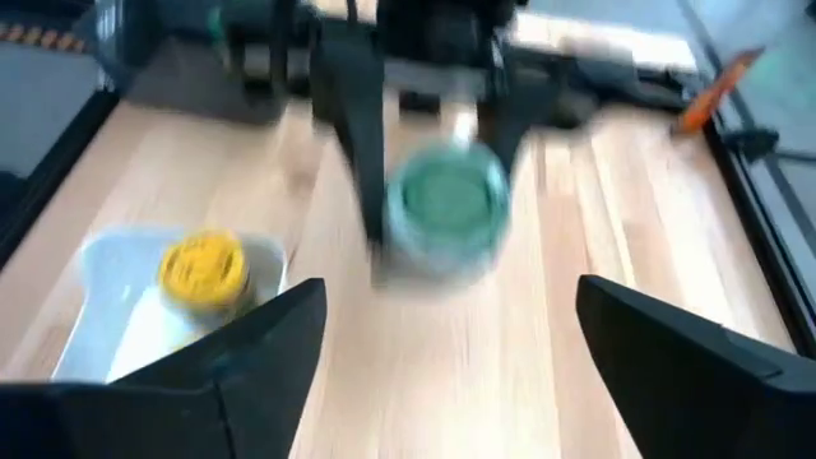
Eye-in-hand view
Which way should the end effector shift to line up with the yellow cap, left or right?
Answer:
Left.
Measured only along the gripper's pointing direction, how far away from the fingertips is the yellow cap, in millimeters? No need to be exact. Spell it out.
Answer:
One hundred twenty-three millimetres.
